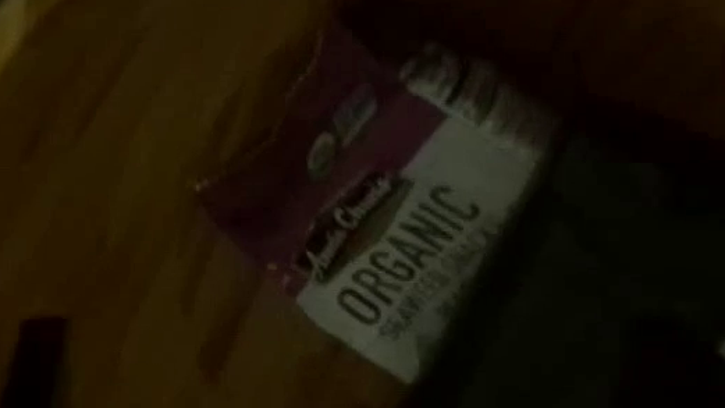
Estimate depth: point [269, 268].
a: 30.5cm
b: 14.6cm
a
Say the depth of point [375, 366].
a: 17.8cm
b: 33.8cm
b
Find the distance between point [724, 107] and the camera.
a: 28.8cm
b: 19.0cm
a
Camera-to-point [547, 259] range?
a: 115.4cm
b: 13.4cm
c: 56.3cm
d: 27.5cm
d
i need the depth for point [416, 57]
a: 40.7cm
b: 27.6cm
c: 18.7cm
b
